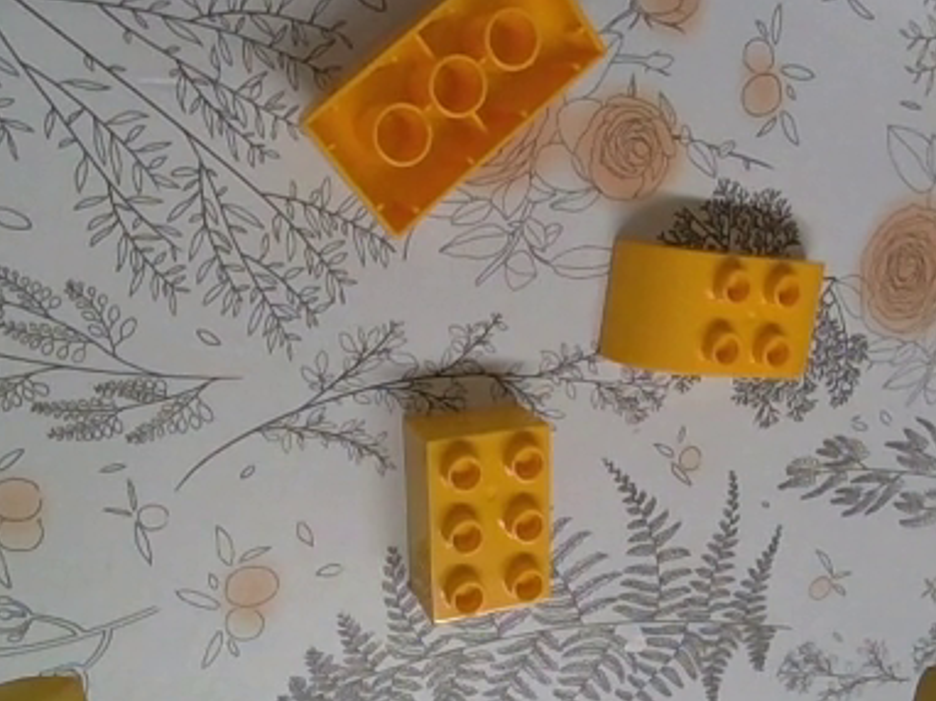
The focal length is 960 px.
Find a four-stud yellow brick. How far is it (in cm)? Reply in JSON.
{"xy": [689, 312], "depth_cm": 24.0}
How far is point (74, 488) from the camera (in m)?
0.213
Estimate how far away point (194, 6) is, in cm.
20.0
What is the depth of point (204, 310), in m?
0.215
